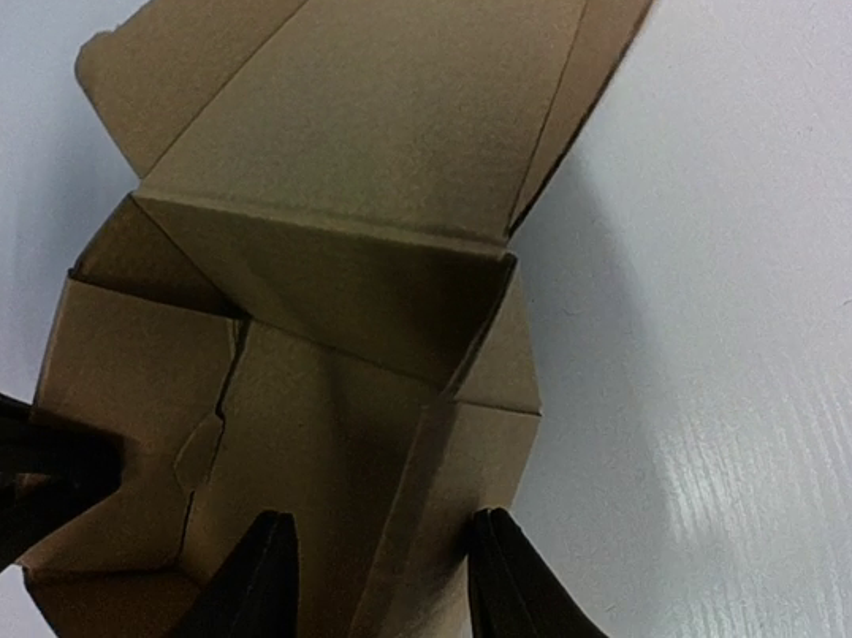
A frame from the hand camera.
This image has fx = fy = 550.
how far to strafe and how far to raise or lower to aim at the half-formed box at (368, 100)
Left by 0 cm / up by 7 cm
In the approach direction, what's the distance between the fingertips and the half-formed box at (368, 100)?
Approx. 6 cm
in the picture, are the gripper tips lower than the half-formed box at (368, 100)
Yes
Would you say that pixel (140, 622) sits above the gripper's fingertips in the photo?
No
